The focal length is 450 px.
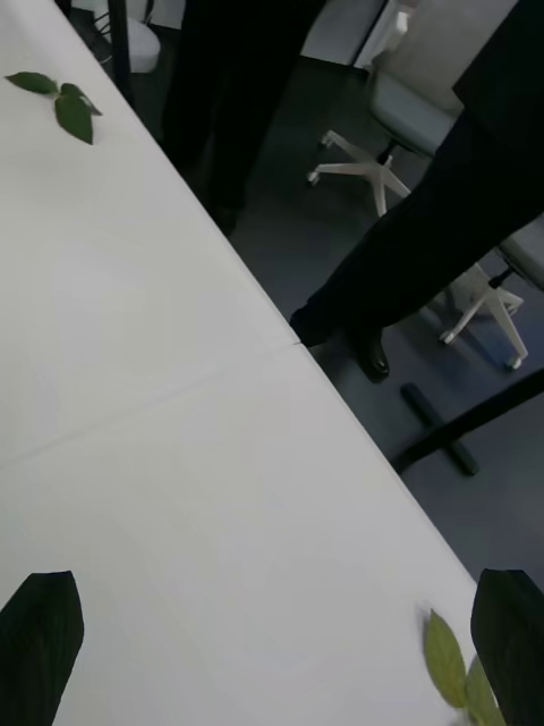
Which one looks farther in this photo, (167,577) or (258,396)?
(258,396)

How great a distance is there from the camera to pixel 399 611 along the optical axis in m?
0.410

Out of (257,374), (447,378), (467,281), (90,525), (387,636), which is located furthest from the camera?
(467,281)

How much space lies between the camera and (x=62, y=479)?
1.143ft

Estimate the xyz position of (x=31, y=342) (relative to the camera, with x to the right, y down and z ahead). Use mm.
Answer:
(-210, -20, 396)

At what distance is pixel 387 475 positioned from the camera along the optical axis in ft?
1.597

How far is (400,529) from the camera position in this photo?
18.04 inches

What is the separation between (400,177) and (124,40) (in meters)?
1.980

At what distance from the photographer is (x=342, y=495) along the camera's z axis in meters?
0.450

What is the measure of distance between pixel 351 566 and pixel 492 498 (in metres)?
1.463

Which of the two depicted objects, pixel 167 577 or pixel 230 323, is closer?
pixel 167 577

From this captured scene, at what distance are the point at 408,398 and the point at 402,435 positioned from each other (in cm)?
15.3

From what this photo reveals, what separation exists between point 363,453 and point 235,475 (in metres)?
0.156

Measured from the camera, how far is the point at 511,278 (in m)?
2.494

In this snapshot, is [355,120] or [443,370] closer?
[443,370]

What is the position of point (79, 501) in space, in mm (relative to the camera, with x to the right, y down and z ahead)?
(-145, 107, 345)

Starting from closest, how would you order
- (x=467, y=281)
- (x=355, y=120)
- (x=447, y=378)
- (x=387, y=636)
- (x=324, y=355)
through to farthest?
1. (x=387, y=636)
2. (x=324, y=355)
3. (x=447, y=378)
4. (x=467, y=281)
5. (x=355, y=120)

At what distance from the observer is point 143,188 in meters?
0.563

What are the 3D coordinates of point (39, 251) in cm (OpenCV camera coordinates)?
(-23.0, -11.5, 44.8)

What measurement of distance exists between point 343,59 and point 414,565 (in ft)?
11.141

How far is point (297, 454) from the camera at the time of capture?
452 millimetres

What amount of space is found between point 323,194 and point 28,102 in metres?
1.788

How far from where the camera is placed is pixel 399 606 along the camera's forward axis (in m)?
0.413
